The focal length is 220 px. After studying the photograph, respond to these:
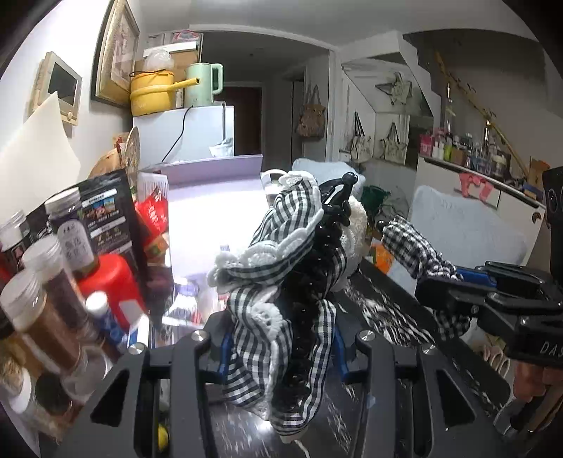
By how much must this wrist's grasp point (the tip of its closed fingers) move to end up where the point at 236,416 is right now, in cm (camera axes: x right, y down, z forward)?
(-5.7, 20.0, 7.7)

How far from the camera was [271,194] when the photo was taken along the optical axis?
58.0 cm

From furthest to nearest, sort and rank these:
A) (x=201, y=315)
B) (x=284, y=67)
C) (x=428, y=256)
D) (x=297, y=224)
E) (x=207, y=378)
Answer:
1. (x=284, y=67)
2. (x=201, y=315)
3. (x=428, y=256)
4. (x=297, y=224)
5. (x=207, y=378)

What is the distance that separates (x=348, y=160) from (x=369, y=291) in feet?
6.22

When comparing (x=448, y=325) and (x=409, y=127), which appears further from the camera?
(x=409, y=127)

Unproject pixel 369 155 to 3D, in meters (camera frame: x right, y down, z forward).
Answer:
(0.987, -0.907, 2.116)

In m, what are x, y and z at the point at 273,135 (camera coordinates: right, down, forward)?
(-0.115, -1.776, 3.470)

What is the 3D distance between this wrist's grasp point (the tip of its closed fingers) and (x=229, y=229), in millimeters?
329

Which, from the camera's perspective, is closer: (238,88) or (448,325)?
(448,325)

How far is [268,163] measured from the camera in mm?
3858

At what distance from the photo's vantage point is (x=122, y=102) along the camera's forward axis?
25.16 inches

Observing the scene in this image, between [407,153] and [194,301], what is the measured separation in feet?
9.50

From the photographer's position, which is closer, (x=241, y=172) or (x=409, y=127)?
(x=241, y=172)

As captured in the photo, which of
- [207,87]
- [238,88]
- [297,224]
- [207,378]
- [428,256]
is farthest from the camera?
[238,88]

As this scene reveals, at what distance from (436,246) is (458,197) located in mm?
192

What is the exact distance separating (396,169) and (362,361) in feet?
8.04

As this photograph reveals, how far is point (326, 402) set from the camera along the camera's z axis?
23.0cm

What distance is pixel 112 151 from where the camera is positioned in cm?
28.6

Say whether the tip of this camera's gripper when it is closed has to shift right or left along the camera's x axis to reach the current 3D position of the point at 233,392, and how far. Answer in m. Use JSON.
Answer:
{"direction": "left", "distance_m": 0.022}

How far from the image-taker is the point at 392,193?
2026mm

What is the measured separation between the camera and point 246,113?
345.0 cm

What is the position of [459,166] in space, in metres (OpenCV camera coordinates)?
(1.336, -0.534, 1.123)

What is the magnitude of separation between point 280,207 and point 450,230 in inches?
27.26

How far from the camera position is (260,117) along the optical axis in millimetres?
3573

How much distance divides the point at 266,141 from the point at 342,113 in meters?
2.17

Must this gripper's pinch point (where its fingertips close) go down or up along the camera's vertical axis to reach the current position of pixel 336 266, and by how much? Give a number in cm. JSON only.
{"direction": "up", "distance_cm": 2.1}

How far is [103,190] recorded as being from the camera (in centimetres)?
27.6
